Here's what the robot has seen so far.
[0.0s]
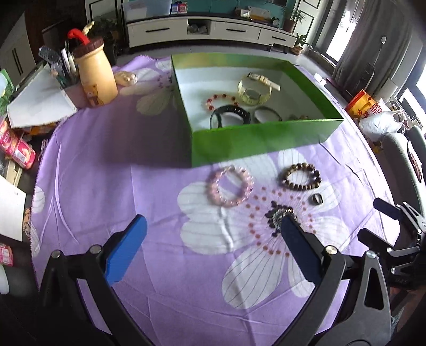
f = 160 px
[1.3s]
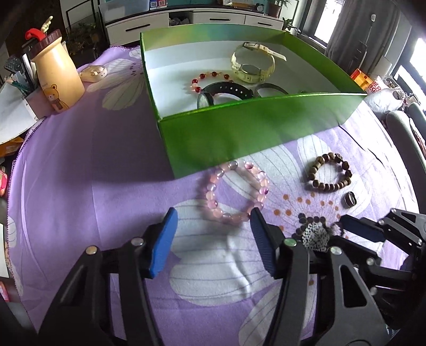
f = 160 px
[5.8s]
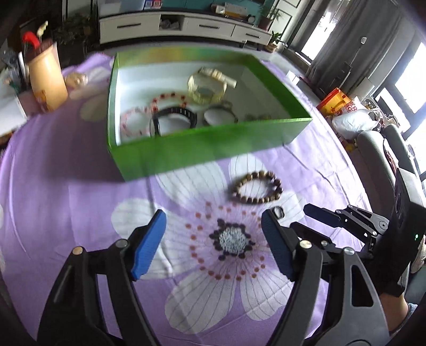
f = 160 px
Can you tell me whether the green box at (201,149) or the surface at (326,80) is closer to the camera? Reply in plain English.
It's the green box at (201,149).
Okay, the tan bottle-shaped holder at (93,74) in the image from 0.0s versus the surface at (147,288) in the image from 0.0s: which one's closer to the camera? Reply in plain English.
Pretty sure it's the surface at (147,288) in the image from 0.0s.
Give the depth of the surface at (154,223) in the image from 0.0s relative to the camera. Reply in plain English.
About 176 mm.
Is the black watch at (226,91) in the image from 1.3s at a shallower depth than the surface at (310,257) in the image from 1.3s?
No
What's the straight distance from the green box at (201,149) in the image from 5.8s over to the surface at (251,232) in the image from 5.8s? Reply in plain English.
Close to 116 mm.
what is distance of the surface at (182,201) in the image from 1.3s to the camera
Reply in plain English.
Looks like 131 mm.
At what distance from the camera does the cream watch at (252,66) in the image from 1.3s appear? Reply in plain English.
The cream watch at (252,66) in the image from 1.3s sits about 206 mm away.
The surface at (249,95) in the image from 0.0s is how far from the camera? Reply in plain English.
It's 284 mm away.
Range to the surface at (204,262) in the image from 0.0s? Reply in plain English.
The camera is 162 mm from the surface at (204,262) in the image from 0.0s.
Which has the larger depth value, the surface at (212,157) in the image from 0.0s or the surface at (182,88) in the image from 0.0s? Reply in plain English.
The surface at (182,88) in the image from 0.0s, by depth.
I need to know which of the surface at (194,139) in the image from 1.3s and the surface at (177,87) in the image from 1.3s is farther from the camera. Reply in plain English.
The surface at (177,87) in the image from 1.3s is more distant.
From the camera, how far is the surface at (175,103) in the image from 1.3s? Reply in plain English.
About 180 mm.
